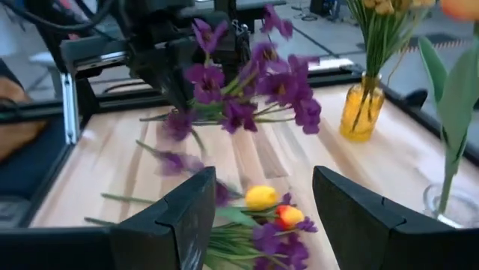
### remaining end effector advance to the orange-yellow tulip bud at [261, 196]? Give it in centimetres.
About 20.2 cm.

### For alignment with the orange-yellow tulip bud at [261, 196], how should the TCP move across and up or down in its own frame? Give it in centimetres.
Right: 1.6 cm, then down: 15.0 cm.

